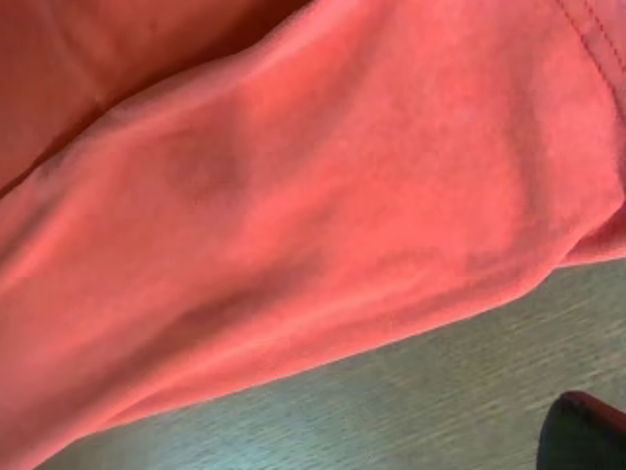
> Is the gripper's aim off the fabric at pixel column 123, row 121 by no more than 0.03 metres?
nope
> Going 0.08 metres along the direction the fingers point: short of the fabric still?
yep
